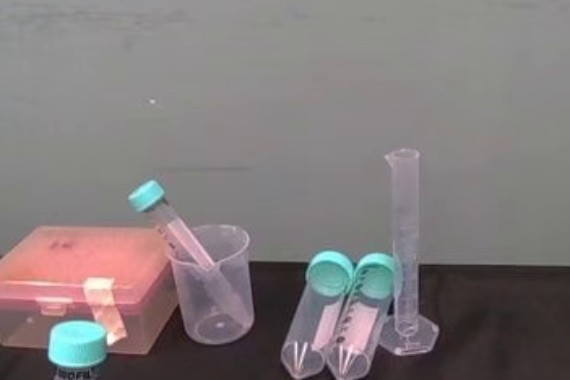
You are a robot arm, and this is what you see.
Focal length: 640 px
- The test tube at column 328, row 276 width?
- 0.031 m
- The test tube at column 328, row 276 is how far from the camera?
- 0.470 m
